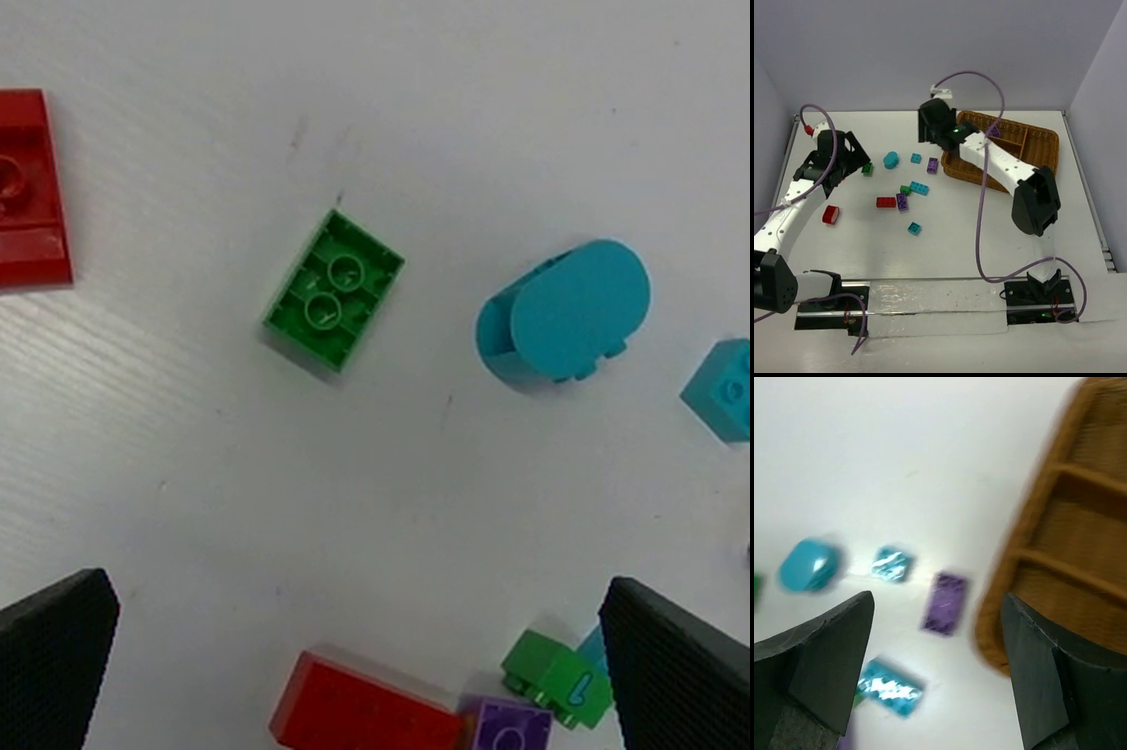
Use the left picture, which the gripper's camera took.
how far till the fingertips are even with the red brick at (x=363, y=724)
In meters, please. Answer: ~0.05 meters
